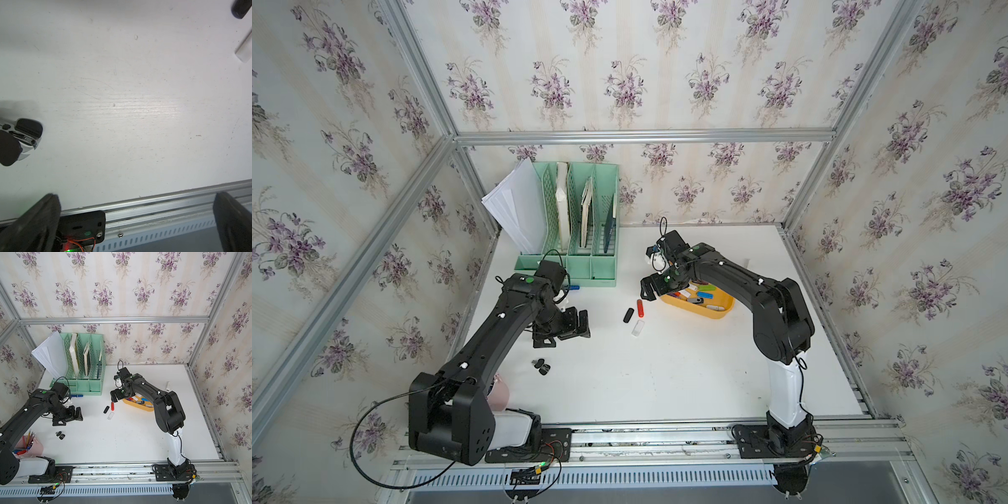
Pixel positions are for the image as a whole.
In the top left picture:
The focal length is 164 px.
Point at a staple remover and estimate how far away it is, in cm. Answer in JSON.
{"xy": [8, 140], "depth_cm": 15.0}
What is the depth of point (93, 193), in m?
0.252
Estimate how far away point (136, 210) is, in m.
0.295
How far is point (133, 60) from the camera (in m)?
0.183
